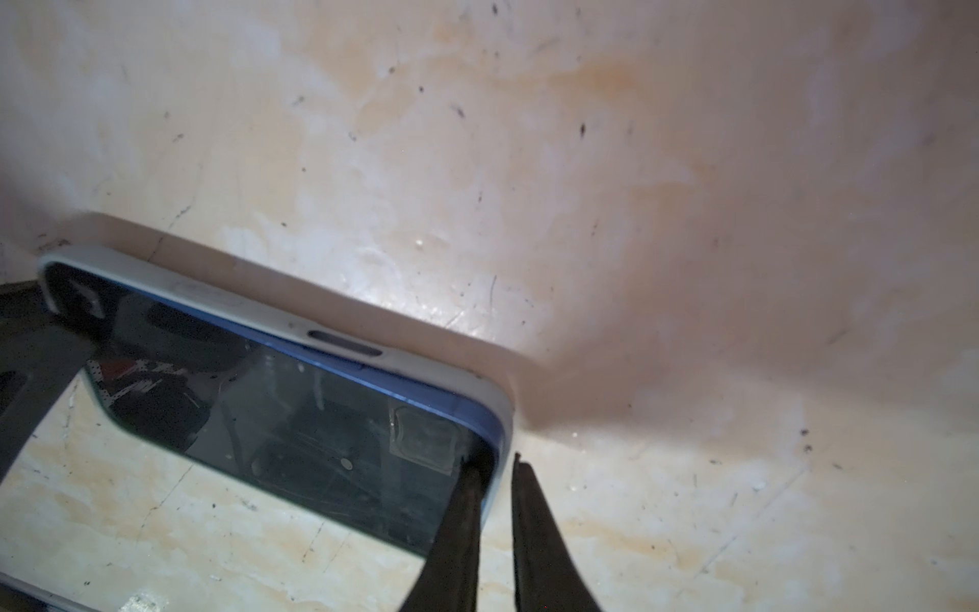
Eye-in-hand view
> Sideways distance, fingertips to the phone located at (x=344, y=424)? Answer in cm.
left by 4.2 cm
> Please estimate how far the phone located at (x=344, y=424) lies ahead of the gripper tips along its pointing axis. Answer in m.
roughly 0.012 m
